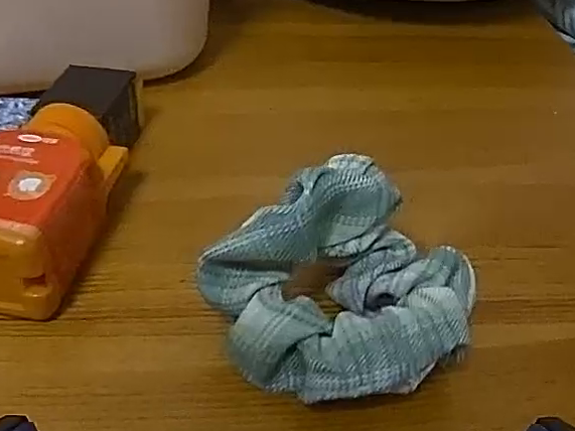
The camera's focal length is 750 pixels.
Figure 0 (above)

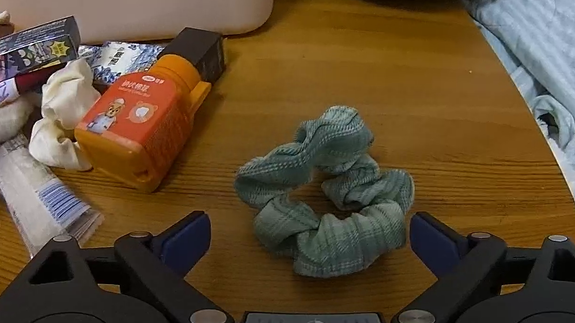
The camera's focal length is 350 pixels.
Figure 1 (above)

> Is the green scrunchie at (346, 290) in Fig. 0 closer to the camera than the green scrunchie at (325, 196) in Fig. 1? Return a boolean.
False
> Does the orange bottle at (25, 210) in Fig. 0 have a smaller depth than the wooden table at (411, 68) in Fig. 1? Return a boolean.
True
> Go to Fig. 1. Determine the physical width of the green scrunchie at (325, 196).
0.070 m
